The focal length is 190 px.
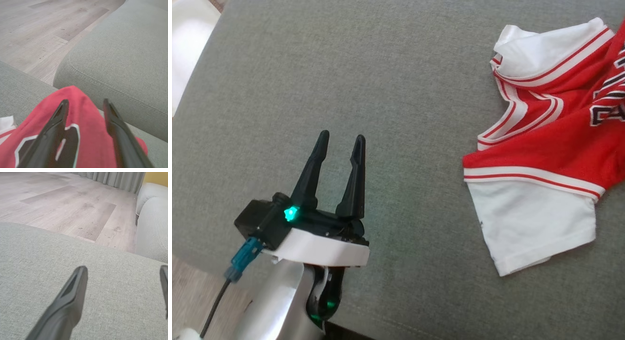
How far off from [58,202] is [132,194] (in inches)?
74.39

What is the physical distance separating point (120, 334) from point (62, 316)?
0.498ft

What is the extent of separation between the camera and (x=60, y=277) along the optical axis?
0.280 m

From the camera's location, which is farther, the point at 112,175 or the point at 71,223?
the point at 112,175

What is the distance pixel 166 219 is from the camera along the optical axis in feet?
2.739

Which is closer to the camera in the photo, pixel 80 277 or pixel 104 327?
pixel 80 277

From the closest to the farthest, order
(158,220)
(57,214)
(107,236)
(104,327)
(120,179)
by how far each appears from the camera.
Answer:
(104,327) < (158,220) < (107,236) < (57,214) < (120,179)

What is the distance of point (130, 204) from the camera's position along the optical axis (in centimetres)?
251.4

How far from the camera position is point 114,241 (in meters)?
1.349

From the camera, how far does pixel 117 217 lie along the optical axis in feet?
6.091

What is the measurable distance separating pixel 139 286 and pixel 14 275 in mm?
184

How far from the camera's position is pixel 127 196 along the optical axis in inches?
116.81

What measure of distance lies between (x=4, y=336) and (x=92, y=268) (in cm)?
16.2

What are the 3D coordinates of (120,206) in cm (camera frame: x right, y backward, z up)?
(45.4, -230.1, 63.3)

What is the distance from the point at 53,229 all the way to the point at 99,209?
0.802m

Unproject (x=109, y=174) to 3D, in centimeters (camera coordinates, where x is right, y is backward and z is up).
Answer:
(47.0, -345.3, 154.7)

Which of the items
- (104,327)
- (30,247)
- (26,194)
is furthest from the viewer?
(26,194)

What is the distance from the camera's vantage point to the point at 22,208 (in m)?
1.521

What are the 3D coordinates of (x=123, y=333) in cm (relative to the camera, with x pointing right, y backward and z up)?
(4.4, -20.6, -8.9)

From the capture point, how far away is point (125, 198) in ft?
9.172

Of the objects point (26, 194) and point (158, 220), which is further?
point (26, 194)

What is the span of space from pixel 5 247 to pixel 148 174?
106.88 inches

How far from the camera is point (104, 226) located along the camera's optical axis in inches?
61.83
